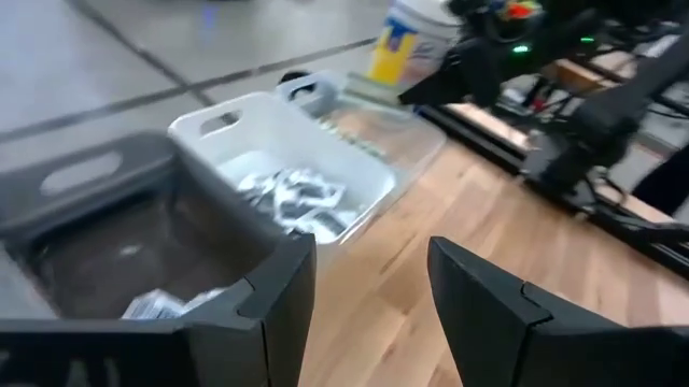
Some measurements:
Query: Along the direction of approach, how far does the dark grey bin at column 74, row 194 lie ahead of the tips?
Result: 16.8 cm
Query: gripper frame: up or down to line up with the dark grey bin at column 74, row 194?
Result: down
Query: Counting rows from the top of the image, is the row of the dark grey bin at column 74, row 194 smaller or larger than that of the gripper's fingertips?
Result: smaller
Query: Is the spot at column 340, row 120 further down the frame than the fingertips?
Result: no
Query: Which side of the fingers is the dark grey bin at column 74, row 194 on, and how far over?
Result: left: 23.3 cm
